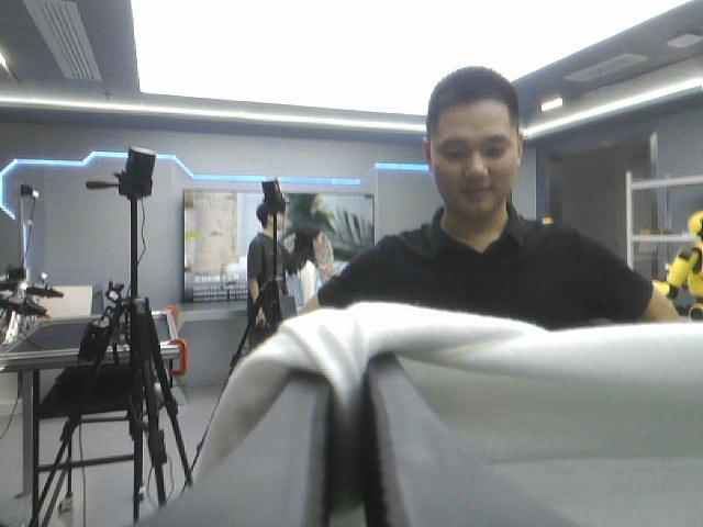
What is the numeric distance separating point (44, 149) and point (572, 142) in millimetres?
4368

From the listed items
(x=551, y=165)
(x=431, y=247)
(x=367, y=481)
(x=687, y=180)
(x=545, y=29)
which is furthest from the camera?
(x=551, y=165)

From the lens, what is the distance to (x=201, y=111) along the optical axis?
161.00 inches

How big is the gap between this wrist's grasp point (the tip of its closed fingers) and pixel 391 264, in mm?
830

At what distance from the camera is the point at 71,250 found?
13.855 feet

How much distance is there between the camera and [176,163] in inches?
176.09

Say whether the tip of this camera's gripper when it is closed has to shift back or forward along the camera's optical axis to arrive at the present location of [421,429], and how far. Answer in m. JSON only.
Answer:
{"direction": "back", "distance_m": 0.039}

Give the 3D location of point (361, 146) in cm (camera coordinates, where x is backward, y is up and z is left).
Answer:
(-481.2, 80.1, -13.3)

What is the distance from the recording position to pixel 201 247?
14.820 feet

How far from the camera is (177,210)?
4464 mm

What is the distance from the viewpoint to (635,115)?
4.419 m

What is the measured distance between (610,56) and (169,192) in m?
3.412

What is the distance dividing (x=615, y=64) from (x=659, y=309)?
11.183 feet

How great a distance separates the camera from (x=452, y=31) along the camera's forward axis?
10.144ft

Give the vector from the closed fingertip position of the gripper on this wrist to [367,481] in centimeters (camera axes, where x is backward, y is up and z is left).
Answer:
(2.5, -1.1, -0.2)

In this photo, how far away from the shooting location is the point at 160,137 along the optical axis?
445.3cm

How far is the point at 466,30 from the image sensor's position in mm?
3097

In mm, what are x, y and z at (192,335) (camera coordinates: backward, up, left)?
(-4684, -851, 1325)

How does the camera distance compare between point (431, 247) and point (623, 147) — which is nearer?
point (431, 247)

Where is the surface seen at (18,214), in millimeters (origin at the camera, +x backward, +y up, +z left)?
(-3920, 157, 2347)

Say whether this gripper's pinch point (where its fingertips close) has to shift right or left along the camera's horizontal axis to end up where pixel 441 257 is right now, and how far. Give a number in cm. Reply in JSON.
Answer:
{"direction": "right", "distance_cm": 15.7}

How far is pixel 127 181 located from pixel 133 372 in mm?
725

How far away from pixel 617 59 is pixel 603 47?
10.57 inches

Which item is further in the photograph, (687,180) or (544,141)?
(544,141)

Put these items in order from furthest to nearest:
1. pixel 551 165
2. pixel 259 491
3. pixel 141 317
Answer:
pixel 551 165
pixel 141 317
pixel 259 491

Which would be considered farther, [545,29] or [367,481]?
[545,29]

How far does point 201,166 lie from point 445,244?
3.907 metres
